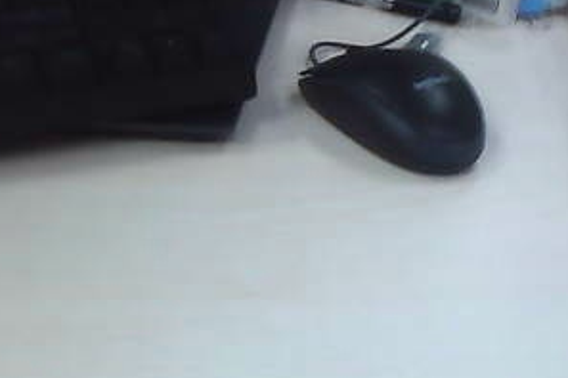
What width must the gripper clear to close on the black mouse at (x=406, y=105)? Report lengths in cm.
Maybe 5.7 cm.
